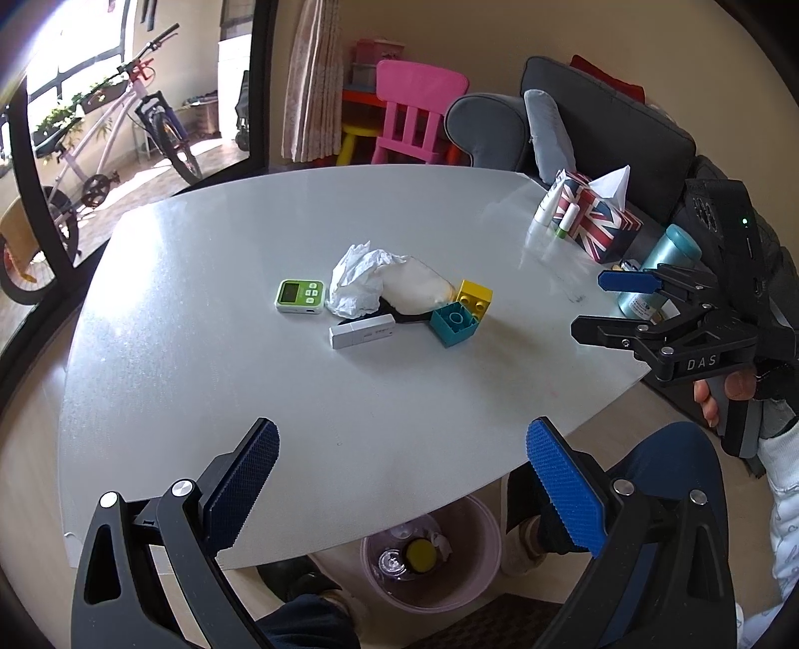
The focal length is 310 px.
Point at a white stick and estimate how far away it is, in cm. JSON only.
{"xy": [362, 333], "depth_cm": 26.0}
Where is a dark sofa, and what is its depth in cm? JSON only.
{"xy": [614, 125], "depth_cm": 74.6}
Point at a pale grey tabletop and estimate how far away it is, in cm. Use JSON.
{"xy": [250, 380], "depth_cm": 22.7}
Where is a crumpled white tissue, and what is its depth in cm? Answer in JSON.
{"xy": [362, 280], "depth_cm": 25.5}
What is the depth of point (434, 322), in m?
0.28
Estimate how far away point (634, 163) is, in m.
0.80
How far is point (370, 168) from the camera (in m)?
0.50
